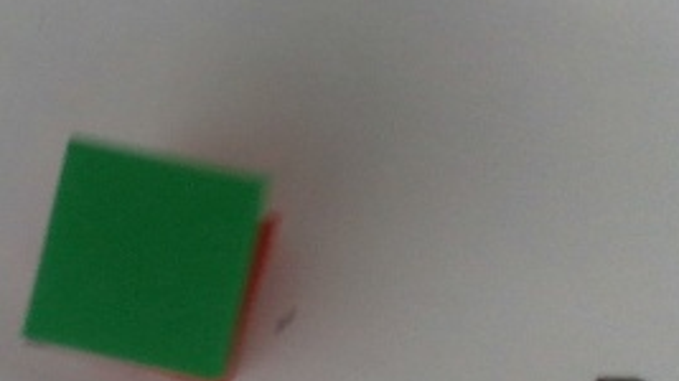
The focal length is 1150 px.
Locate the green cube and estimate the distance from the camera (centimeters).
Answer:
(141,255), 25.4 centimeters

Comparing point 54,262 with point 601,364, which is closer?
point 54,262

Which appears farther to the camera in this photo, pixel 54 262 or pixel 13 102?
pixel 13 102

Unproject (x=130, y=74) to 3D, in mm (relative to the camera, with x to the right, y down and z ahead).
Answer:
(-67, -38, 368)

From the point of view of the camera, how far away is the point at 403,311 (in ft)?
1.20

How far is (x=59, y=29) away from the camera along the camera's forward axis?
368 millimetres

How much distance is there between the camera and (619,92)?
379 millimetres

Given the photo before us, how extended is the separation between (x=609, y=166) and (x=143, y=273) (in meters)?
0.18

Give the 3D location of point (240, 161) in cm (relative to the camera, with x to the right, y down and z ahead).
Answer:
(-3.1, -0.9, 36.7)

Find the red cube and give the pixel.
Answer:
(253,252)

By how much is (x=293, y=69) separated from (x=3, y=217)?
105 millimetres

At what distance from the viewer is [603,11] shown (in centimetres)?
38.2

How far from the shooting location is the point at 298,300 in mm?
363

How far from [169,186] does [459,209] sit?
0.14m

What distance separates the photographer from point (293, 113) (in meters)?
0.37

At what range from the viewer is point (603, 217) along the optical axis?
1.229 ft

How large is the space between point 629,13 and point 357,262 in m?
0.12

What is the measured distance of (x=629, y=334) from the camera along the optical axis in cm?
37.1
